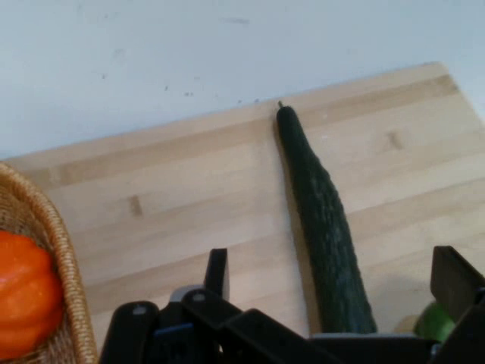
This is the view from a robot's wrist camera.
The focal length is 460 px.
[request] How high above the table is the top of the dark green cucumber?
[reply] It reaches 1.8 inches.
